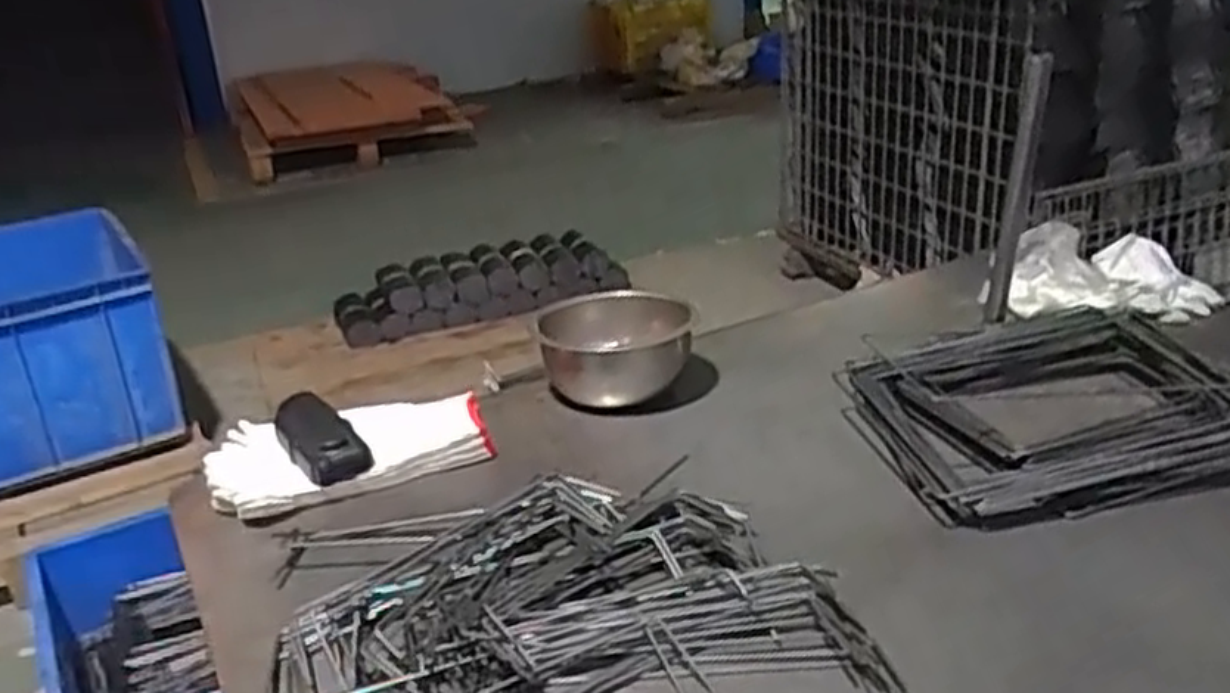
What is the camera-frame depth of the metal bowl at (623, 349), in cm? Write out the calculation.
Edge pixels: (535, 337), (692, 337)
Physical size across the view ≈ 14.5 cm
Size in the image = 692 − 535 = 157 px
Focal length ≈ 1050 px
Depth = focal length × physical size / size in the image = 1050 × 14.5 / 157 = 97.0 cm
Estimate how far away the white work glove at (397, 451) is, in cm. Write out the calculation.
Edge pixels: (205, 479), (489, 432)
Physical size across the view ≈ 23.6 cm
Size in the image = √((489 − 205)² + (479 − 432)²) = 288 px
Depth = focal length × physical size / size in the image = 1050 × 23.6 / 288 = 86.0 cm
